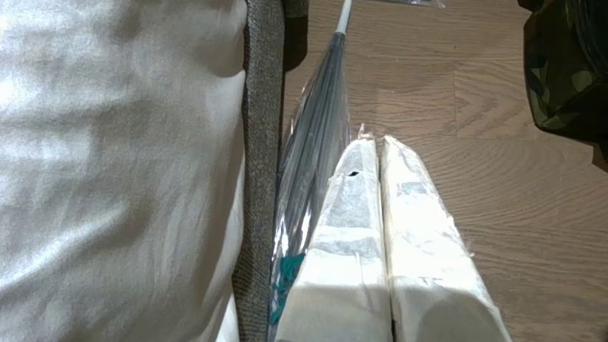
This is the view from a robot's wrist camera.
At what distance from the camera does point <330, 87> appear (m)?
0.743m.

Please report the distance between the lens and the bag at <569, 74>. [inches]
25.0in.

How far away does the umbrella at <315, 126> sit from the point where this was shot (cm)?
71.1cm.

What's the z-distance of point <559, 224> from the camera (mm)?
677mm.

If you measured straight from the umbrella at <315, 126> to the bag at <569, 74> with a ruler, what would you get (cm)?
35.8cm.

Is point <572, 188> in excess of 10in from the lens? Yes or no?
Yes.

